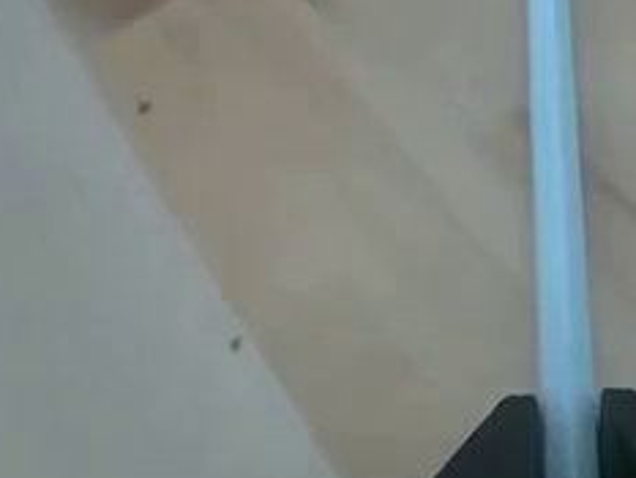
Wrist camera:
Of the spot at pixel (236, 88) and the spot at pixel (599, 350), the camera is farther from the spot at pixel (236, 88).
The spot at pixel (236, 88) and the white pencil at (547, 132) are five centimetres apart.
As the crow flies, the spot at pixel (599, 350) to the spot at pixel (473, 219) is two centimetres.
Seen from the camera, the white pencil at (547, 132) lies at a depth of eleven centimetres.
The spot at pixel (77, 389) sits eleven centimetres from the camera.
The depth of the spot at pixel (129, 329) is eleven centimetres.
The spot at pixel (473, 219) sits eleven centimetres from the camera.
